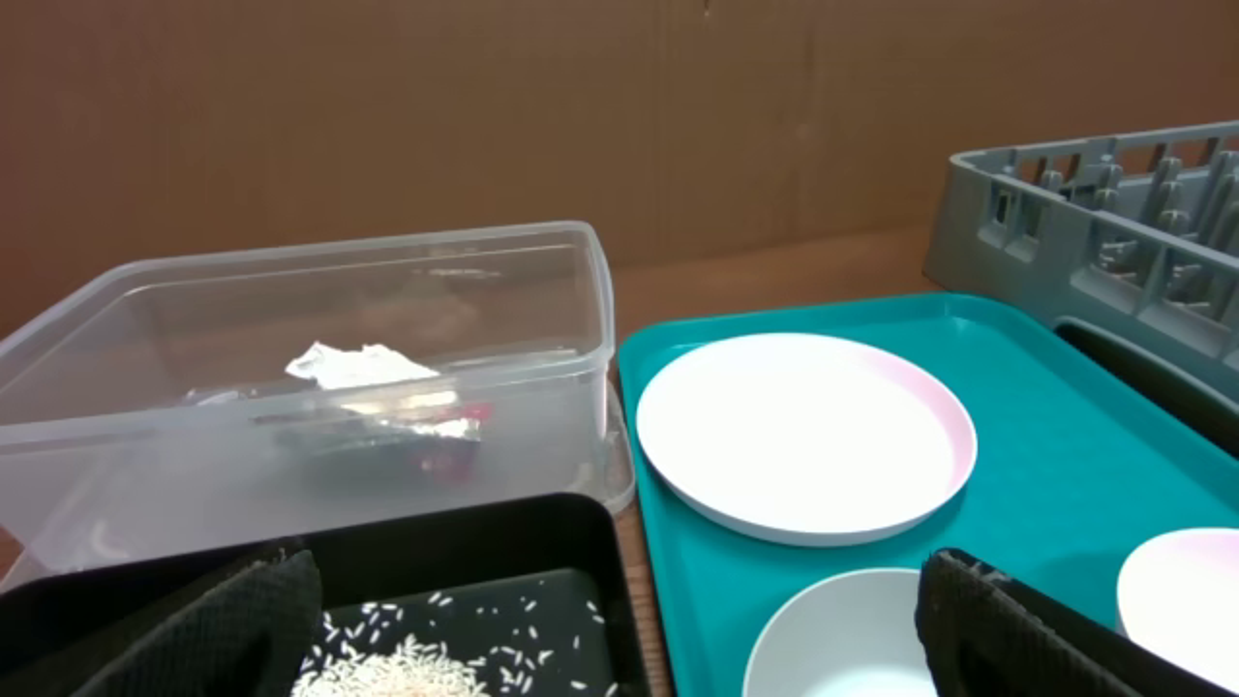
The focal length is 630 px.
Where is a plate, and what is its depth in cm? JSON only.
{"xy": [806, 436], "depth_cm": 37.2}
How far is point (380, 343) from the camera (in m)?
0.45
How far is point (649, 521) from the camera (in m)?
0.31
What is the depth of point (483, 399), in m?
0.28
